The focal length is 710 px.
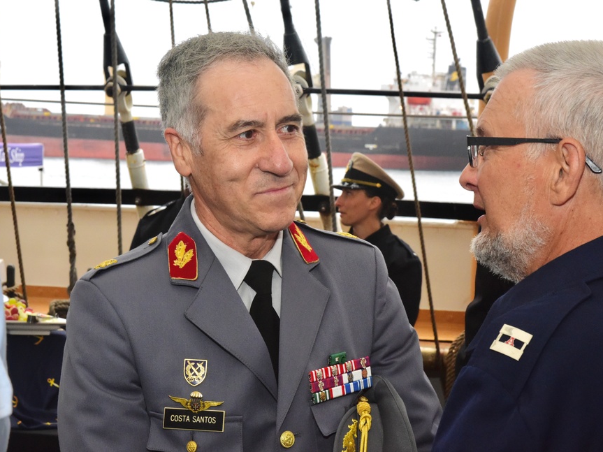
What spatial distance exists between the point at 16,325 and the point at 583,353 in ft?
6.68

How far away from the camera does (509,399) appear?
0.77 metres

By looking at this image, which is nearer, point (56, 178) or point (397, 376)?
point (397, 376)

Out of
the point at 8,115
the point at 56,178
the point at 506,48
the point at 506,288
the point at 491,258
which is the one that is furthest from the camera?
the point at 56,178

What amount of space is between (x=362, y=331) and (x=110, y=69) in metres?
2.57

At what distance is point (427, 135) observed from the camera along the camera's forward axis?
761 cm

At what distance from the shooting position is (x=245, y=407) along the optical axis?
42.0 inches

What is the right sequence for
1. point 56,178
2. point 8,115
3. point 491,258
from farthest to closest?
1. point 56,178
2. point 8,115
3. point 491,258

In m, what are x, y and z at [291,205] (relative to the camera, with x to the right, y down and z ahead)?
(-0.02, -0.03, 1.13)

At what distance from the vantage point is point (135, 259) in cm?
116

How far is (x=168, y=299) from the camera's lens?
1.12 meters

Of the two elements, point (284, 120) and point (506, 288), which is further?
point (506, 288)

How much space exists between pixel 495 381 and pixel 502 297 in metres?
0.17

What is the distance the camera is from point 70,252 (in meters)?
2.81

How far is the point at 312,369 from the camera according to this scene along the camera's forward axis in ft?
3.68

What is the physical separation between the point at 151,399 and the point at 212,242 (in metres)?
0.27

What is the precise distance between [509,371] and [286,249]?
1.72 feet

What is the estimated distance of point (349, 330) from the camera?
1.18 metres

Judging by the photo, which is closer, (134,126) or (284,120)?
(284,120)

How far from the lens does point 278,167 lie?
3.60 feet

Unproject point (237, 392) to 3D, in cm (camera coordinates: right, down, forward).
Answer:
(-10, 25, 106)

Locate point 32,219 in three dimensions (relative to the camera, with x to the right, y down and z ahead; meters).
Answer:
(-2.35, -0.06, 6.20)

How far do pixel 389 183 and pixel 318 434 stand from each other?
239cm
